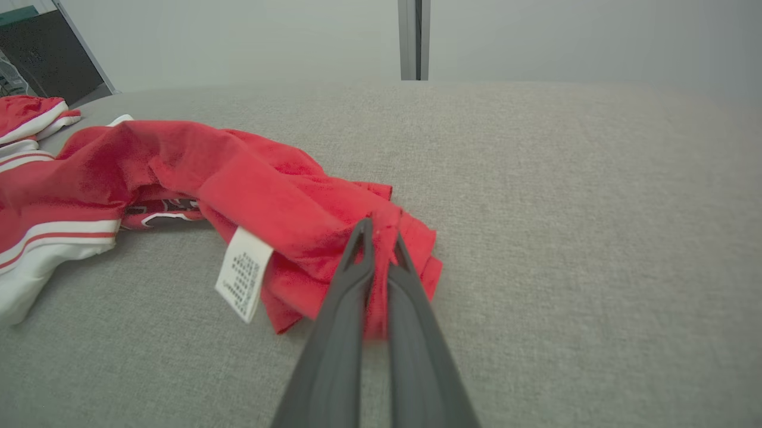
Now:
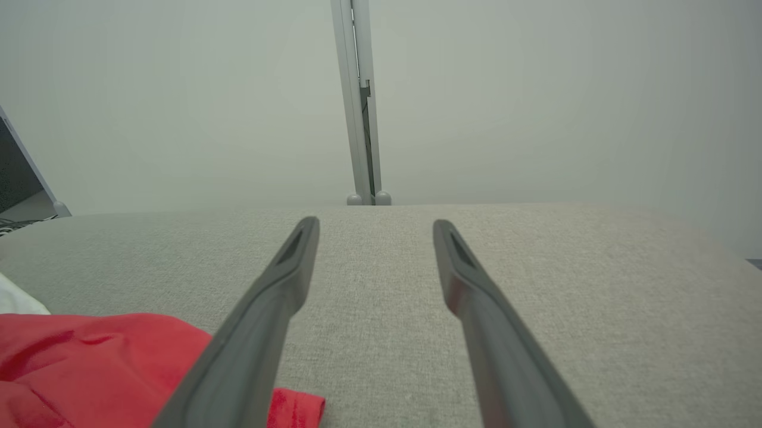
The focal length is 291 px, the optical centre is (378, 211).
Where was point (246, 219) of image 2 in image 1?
[302, 86]
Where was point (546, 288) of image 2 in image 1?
[598, 137]
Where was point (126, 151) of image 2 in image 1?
[175, 37]
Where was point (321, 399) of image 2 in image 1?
[389, 187]
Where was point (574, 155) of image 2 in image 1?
[646, 47]
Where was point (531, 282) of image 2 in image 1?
[584, 133]
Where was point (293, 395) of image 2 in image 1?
[366, 184]
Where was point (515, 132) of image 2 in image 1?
[584, 16]
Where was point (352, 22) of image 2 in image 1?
out of view
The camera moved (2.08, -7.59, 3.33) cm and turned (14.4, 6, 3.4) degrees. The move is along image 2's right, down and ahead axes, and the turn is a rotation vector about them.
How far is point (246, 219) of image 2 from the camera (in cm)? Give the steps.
In image 1: (302, 86)
Lens distortion: small
Without the rotation = (302, 86) rotated by (-14.4, -6, -3.4) degrees = (270, 168)
Parallax in y = 168 - 219 = -51 px
Pixels from centre = 168 - 211 = -43 px
Depth = (focal length · move down - pixels from centre · move ahead) / parallax = (291 · (-7.59) - (-43) · 3.33) / (-51) = (-2208.69 - (-143.19)) / (-51) = -2065.5 / (-51) = 40.5 cm
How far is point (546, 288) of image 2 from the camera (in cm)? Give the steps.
In image 1: (598, 137)
Lens distortion: small
Without the rotation = (598, 137) rotated by (-14.4, -6, -3.4) degrees = (545, 203)
Parallax in y = 203 - 288 = -85 px
Pixels from centre = 203 - 211 = -8 px
Depth = (focal length · move down - pixels from centre · move ahead) / parallax = (291 · (-7.59) - (-8) · 3.33) / (-85) = (-2208.69 - (-26.64)) / (-85) = -2182.05 / (-85) = 25.7 cm
